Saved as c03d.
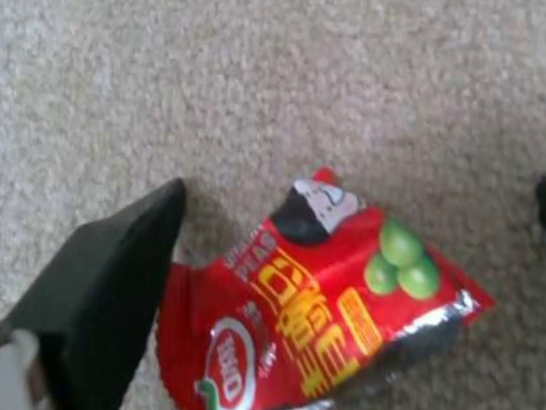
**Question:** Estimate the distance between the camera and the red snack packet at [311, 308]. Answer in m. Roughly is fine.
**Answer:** 0.11 m.

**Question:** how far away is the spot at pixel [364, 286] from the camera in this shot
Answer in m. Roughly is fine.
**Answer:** 0.11 m.

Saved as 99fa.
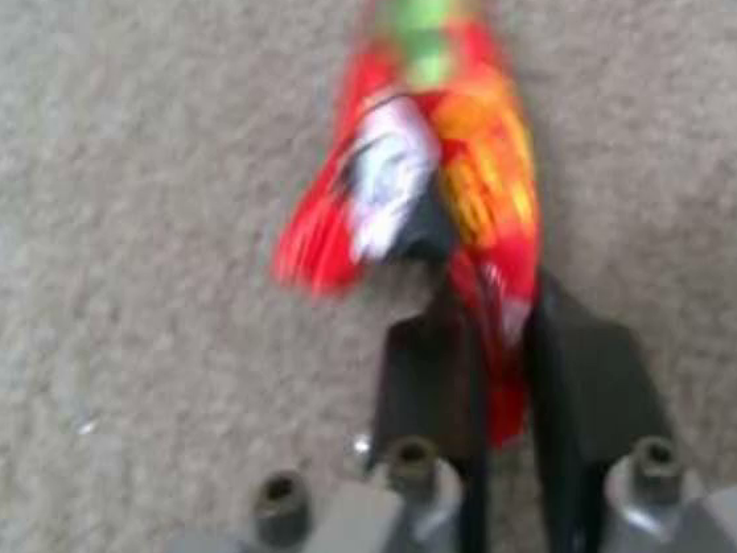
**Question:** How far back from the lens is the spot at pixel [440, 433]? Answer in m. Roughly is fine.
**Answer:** 0.09 m.

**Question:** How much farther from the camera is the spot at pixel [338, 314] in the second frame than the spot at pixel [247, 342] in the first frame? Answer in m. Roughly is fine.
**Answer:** 0.04 m.

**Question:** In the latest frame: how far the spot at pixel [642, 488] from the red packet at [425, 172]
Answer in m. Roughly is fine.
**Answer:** 0.06 m.

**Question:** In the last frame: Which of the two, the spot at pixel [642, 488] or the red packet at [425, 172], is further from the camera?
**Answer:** The red packet at [425, 172].

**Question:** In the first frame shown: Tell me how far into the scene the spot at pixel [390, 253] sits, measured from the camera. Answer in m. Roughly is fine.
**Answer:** 0.11 m.

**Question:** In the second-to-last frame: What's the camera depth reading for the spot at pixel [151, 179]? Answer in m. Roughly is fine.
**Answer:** 0.14 m.

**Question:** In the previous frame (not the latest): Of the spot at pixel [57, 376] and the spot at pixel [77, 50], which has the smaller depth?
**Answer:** The spot at pixel [57, 376].

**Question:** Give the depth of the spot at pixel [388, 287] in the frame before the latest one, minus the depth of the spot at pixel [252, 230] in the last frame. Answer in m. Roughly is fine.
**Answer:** -0.06 m.

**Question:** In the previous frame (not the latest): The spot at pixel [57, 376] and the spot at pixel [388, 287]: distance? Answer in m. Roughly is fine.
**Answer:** 0.07 m.

